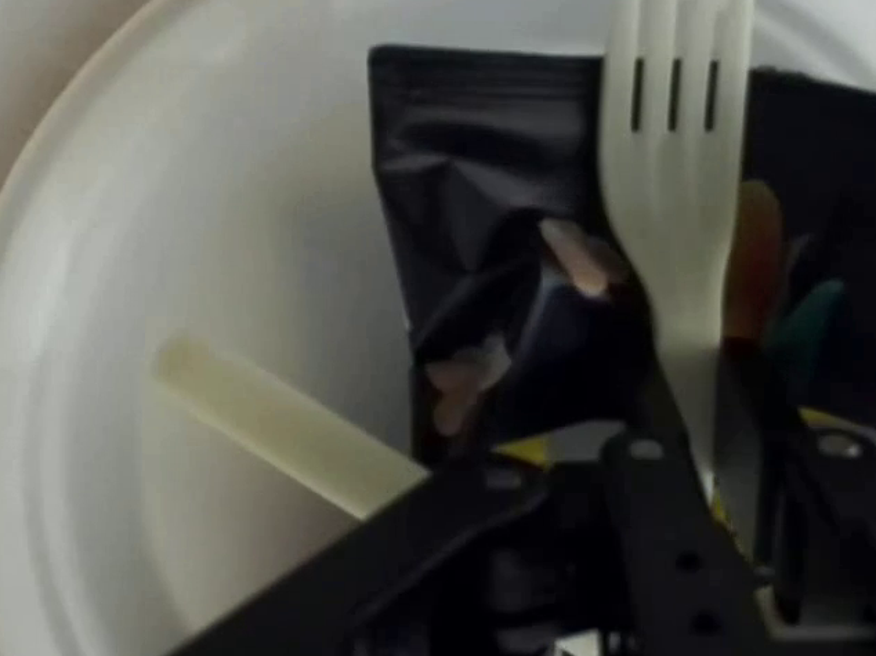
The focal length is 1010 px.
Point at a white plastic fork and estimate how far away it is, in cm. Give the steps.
Pixel: (677, 188)
Endpoints: (602, 193), (735, 205)
Apparent span = √((735 − 602)² + (205 − 193)²) = 134 px
Physical span ≈ 2.1 cm
Distance = focal length × physical span ÷ apparent span = 1010 × 2.1 ÷ 134 = 15.8 cm
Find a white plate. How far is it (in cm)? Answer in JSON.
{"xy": [17, 339], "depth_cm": 17.7}
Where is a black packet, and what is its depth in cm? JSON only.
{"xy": [851, 200], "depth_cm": 14.9}
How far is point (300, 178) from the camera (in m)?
0.20
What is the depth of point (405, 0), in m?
0.19
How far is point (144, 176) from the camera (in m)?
0.18
